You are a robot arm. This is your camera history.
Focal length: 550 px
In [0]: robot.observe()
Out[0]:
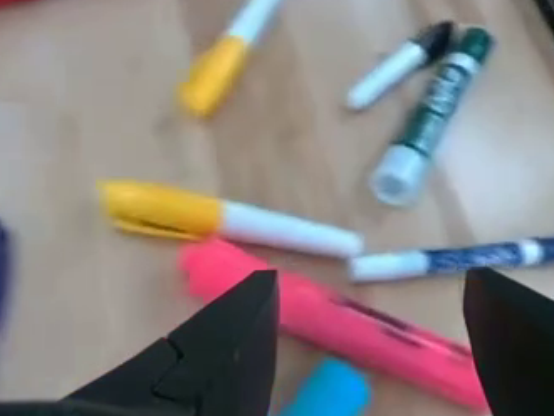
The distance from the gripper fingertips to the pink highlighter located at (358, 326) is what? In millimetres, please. 63 mm.
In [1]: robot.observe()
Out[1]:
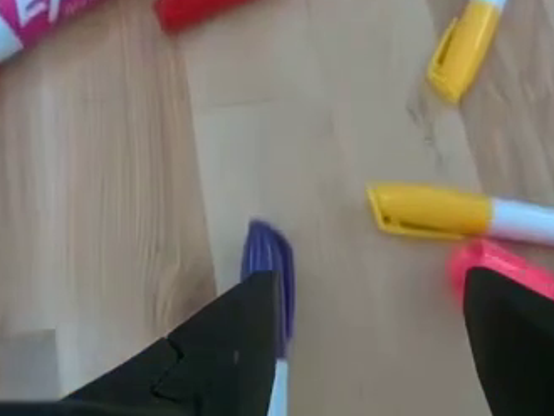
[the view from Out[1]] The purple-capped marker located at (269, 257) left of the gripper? Yes.
